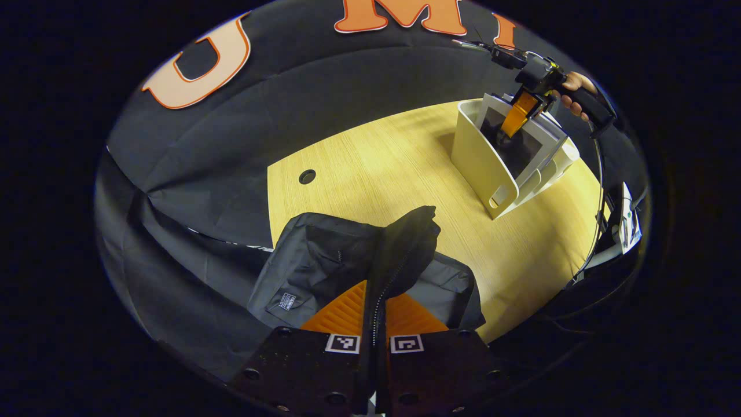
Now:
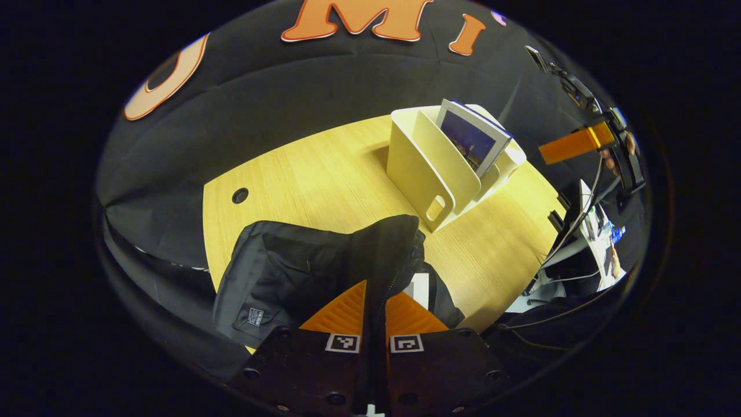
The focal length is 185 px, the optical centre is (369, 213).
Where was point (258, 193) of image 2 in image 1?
[325, 174]
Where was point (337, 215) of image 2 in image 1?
[405, 198]
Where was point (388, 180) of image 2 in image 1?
[453, 167]
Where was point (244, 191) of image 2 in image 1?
[311, 172]
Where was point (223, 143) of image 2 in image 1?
[287, 127]
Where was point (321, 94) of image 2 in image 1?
[383, 81]
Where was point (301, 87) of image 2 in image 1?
[363, 74]
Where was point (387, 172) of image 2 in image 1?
[452, 159]
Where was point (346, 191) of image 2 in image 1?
[414, 175]
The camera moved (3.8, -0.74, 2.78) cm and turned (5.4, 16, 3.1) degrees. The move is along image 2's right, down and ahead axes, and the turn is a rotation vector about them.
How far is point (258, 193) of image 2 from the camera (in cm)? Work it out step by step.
Match in image 1: (325, 174)
Lens distortion: too large to triangulate
Depth ≈ 46.4 cm
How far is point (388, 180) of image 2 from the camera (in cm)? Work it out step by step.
Match in image 1: (453, 167)
Lens distortion: too large to triangulate
Depth ≈ 50.2 cm
